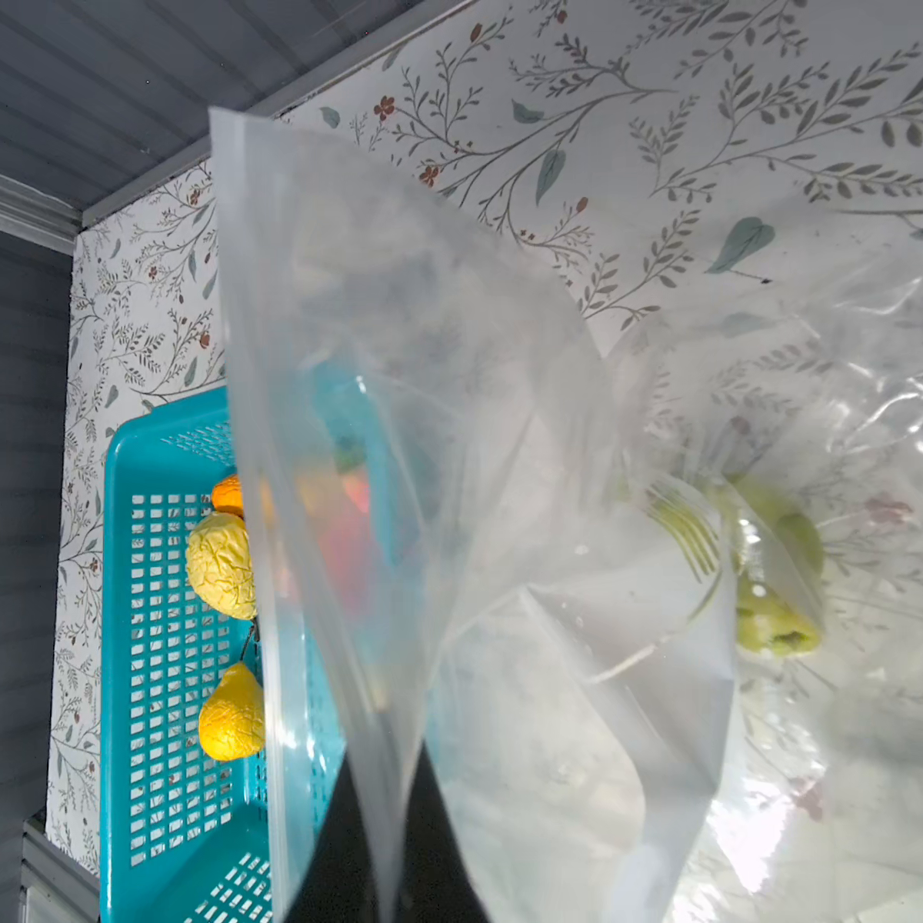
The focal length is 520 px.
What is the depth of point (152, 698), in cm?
40.0
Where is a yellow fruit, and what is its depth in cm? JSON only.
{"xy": [233, 713], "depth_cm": 39.0}
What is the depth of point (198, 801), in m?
0.41
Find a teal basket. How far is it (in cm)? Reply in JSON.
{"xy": [187, 863], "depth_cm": 40.0}
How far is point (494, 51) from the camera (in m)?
0.35
